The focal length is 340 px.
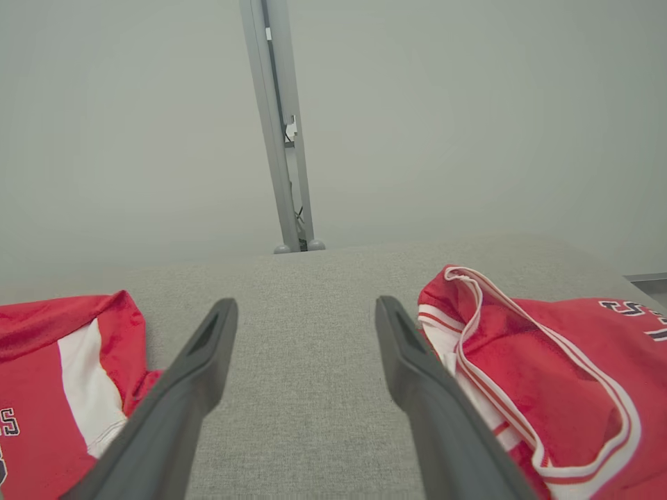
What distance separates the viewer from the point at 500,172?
2.419 ft

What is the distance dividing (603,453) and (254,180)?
0.670 meters

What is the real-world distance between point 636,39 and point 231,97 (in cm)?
71.9

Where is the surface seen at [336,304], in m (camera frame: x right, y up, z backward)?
(0.002, -0.054, -0.342)

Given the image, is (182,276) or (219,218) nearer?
(182,276)

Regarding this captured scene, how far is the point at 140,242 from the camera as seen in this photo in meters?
0.747

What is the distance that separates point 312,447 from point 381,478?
4.6 centimetres

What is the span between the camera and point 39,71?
1.918 ft

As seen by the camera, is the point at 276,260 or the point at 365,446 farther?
the point at 276,260

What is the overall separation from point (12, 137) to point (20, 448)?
2.318ft

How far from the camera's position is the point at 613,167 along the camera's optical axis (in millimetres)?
744

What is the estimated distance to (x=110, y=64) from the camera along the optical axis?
0.595 meters

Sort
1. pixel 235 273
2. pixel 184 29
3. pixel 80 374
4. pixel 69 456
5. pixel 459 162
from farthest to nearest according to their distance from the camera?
pixel 459 162, pixel 184 29, pixel 235 273, pixel 80 374, pixel 69 456

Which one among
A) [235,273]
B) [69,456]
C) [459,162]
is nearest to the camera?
[69,456]

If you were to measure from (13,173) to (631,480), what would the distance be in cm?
99.1

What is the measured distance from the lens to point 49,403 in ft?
0.740

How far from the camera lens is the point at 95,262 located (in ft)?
2.482

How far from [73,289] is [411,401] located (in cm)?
51.0

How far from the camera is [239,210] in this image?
738 mm

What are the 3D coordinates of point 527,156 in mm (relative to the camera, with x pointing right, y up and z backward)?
(381, 184, -724)

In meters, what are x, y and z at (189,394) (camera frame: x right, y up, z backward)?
(-0.030, -0.030, -0.067)

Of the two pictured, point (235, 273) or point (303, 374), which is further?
point (235, 273)

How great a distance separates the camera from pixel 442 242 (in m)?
0.473
